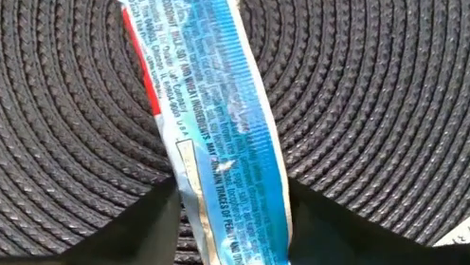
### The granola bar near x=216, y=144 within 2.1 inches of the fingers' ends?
yep

